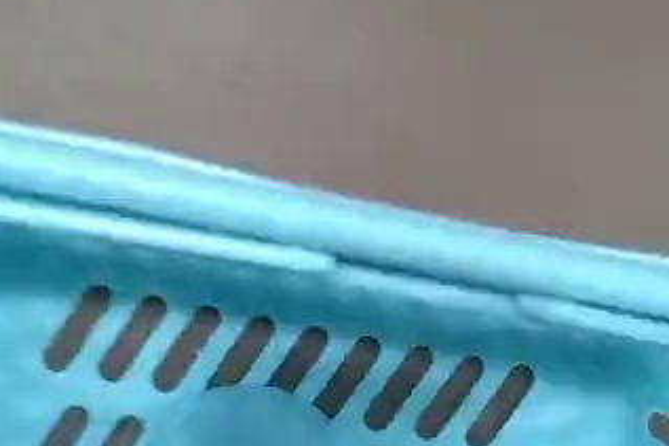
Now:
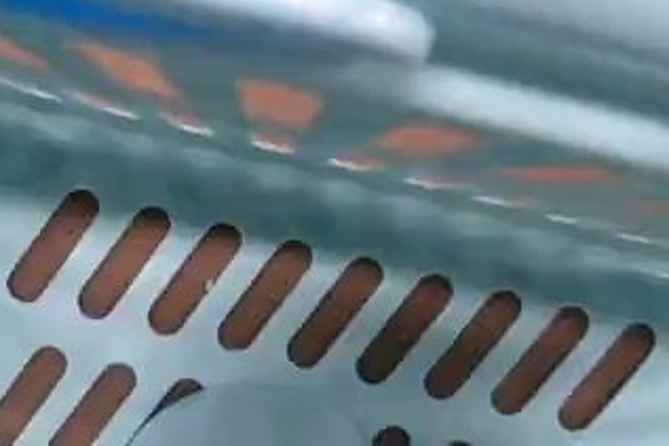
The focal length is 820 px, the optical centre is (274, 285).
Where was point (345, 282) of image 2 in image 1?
[301, 343]
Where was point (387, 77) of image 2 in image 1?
[320, 272]
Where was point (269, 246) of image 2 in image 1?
[242, 320]
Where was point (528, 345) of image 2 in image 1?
[440, 386]
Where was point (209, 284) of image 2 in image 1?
[198, 351]
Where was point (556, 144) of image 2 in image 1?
[408, 295]
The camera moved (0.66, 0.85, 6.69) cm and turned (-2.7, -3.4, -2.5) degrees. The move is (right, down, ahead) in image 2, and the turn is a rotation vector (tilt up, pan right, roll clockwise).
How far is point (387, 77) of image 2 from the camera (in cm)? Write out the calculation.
Match in image 1: (320, 272)
Lens distortion: small
With the camera's turn undone = (320, 272) rotated by (2.7, 3.4, 2.5) degrees = (371, 236)
Parallax in y = 236 - 77 = 159 px
Pixels from centre = 236 - 285 = -49 px
Depth = (focal length * move down - pixels from centre * move ahead) / parallax = (820 * 0.85 - (-49) * 6.69) / 159 = (697 - (-327.81)) / 159 = 1024.81 / 159 = 6.4 cm
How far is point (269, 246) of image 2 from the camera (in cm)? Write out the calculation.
Match in image 1: (242, 320)
Lens distortion: small
With the camera's turn undone = (242, 320) rotated by (2.7, 3.4, 2.5) degrees = (290, 281)
Parallax in y = 281 - 246 = 35 px
Pixels from centre = 281 - 285 = -4 px
Depth = (focal length * move down - pixels from centre * move ahead) / parallax = (820 * 0.85 - (-4) * 6.69) / 35 = (697 - (-26.76)) / 35 = 723.76 / 35 = 20.7 cm
